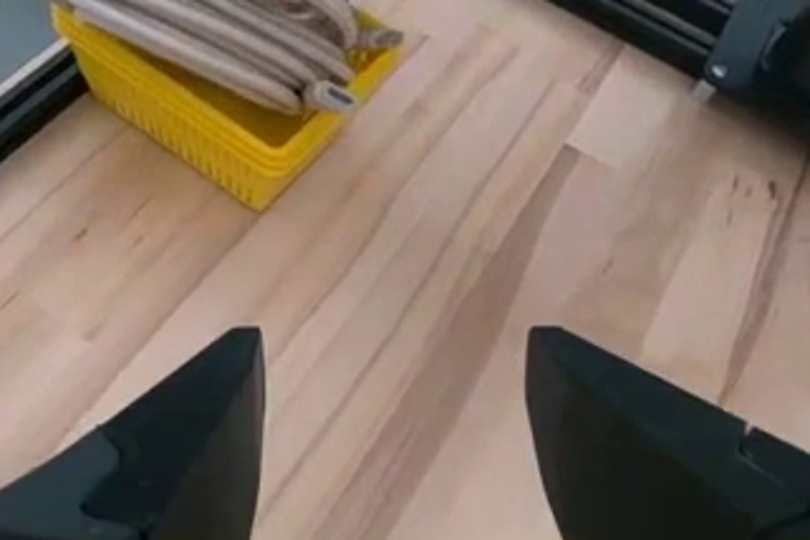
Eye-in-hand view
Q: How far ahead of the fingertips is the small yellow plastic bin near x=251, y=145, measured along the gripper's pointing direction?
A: 29.6 cm
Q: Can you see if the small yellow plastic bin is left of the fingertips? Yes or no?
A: Yes
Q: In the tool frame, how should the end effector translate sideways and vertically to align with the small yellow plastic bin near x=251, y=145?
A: Left: 4.9 cm, then down: 4.4 cm
